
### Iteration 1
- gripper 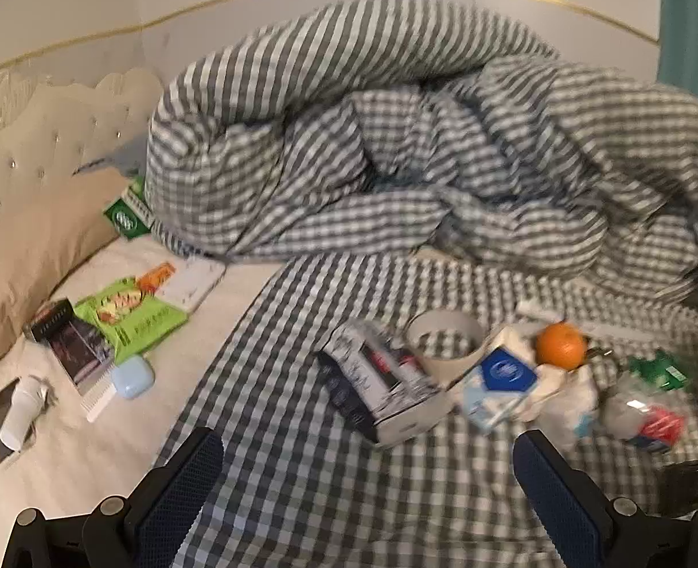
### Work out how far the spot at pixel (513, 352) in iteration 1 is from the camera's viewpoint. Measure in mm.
319mm


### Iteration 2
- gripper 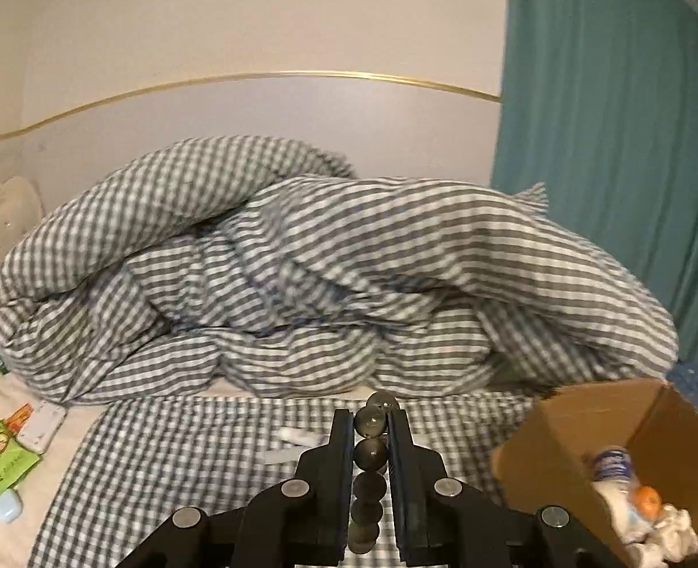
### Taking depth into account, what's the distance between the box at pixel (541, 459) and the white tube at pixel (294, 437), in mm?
309mm

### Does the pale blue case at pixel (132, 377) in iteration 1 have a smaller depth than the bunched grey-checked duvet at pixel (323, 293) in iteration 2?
yes

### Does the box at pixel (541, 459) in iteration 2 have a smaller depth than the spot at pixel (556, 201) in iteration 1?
yes

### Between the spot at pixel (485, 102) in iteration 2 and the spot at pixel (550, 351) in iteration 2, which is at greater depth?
the spot at pixel (485, 102) in iteration 2

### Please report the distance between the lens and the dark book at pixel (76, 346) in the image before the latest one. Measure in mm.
357mm

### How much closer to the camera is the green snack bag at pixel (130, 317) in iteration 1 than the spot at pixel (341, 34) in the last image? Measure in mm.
680mm

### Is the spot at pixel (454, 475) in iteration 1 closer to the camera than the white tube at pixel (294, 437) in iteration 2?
yes

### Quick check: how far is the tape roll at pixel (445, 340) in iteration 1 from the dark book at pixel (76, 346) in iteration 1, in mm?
463mm

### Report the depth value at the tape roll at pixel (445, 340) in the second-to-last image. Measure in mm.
371mm

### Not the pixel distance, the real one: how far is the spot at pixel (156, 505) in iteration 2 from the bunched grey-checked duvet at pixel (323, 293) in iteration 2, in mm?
357mm

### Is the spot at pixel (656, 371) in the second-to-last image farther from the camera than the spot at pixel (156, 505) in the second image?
no

